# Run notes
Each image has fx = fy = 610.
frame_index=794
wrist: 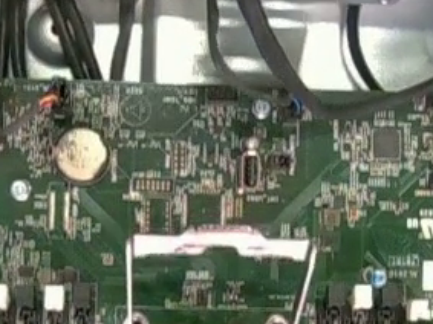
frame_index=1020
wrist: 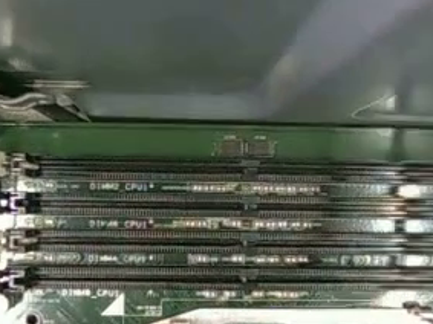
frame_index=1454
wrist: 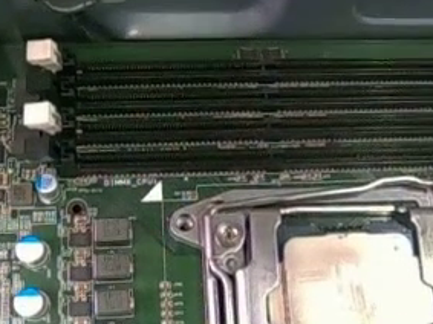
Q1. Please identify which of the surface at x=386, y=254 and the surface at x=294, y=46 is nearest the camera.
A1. the surface at x=386, y=254

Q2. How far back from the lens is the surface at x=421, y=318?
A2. 17.5 cm

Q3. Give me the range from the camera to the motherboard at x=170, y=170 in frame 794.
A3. 24.5 cm

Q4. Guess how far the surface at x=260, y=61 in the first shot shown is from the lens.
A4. 26.6 cm

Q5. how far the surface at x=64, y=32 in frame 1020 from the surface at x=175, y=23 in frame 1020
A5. 2.1 cm

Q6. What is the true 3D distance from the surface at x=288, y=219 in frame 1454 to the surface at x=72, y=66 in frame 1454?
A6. 8.1 cm

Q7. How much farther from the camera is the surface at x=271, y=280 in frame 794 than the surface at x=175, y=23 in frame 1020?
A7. 14.6 cm

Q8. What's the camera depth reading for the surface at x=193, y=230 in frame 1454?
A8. 18.3 cm

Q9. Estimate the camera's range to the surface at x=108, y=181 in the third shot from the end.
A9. 24.2 cm

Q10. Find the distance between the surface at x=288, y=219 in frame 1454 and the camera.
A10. 18.6 cm

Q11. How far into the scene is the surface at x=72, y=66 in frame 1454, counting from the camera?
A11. 18.6 cm

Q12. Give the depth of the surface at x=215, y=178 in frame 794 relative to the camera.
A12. 24.6 cm

